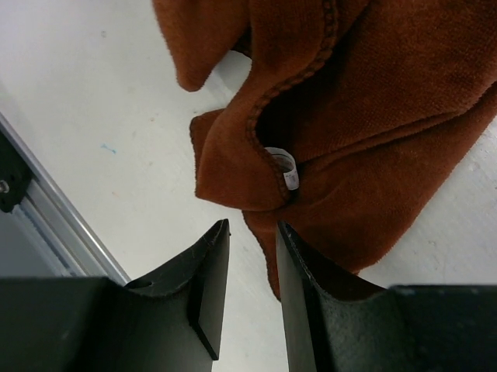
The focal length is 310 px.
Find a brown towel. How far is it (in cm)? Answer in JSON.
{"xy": [375, 91], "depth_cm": 11.4}
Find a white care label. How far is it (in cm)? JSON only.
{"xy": [285, 160], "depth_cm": 14.3}
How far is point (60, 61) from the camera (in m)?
0.23
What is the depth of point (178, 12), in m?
0.10
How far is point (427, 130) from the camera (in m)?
0.13
